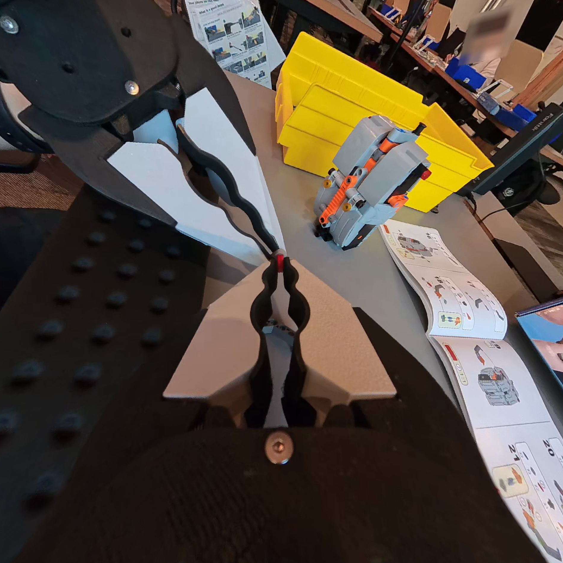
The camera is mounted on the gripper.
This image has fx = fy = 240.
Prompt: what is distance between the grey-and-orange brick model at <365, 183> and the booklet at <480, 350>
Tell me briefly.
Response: approx 21.4 centimetres

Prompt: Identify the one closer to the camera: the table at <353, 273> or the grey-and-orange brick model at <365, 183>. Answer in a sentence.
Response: Pretty sure it's the grey-and-orange brick model.

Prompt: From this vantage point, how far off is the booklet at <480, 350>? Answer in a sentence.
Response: It's roughly 25.2 centimetres from the lens.

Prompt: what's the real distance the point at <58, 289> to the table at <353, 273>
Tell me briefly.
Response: 24.2 centimetres or so.

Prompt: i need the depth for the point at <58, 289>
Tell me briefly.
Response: Somewhere near 13.7 centimetres.

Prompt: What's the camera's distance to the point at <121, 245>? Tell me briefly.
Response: Estimated at 16.4 centimetres.

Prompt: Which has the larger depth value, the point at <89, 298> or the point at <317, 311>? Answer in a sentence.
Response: My answer is the point at <89, 298>.

